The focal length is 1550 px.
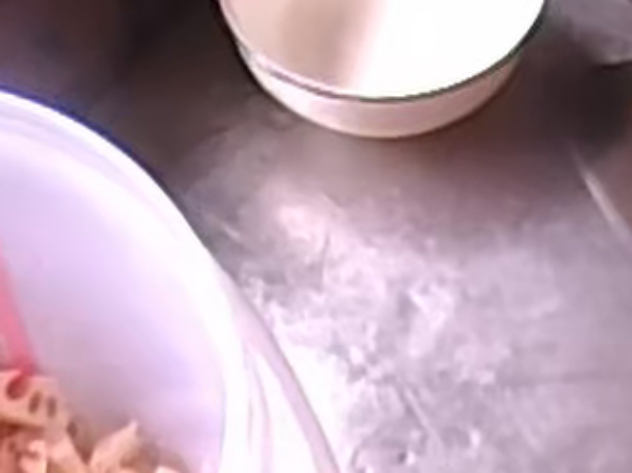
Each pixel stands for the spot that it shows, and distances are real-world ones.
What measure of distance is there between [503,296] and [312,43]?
0.506 feet

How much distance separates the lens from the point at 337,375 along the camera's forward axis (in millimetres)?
663

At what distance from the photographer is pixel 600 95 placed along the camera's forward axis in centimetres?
72.9

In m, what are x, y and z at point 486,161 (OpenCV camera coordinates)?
(0.079, -0.035, 0.717)

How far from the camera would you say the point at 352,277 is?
69.0 cm

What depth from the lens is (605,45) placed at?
0.749 meters

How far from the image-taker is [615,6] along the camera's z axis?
754 millimetres

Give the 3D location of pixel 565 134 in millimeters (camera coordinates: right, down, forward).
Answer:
(116, -48, 716)

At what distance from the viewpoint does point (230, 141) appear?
2.438 feet

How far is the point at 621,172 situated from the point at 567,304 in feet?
0.226

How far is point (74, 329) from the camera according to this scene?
57.5 cm

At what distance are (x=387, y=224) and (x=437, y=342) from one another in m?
0.066

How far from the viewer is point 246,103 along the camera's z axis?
2.476ft

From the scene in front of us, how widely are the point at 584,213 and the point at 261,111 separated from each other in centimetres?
16.6

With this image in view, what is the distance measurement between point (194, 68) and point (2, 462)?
0.256 metres

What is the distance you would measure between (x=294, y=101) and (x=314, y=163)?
0.110ft

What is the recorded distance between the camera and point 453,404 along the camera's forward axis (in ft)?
2.137

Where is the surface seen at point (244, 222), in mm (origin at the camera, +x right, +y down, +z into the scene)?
(-32, -6, 712)
